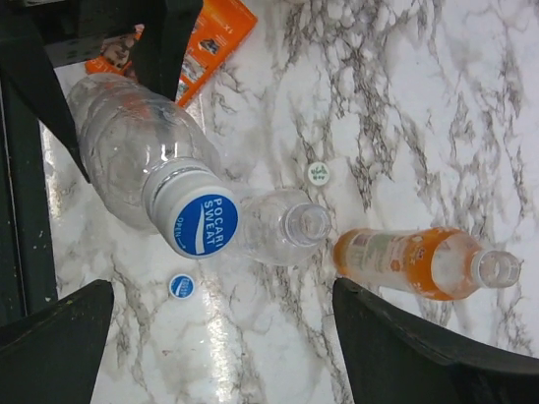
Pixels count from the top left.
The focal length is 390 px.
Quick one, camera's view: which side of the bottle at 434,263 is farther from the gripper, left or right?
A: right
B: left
A
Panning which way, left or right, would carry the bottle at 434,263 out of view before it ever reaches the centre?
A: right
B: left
B
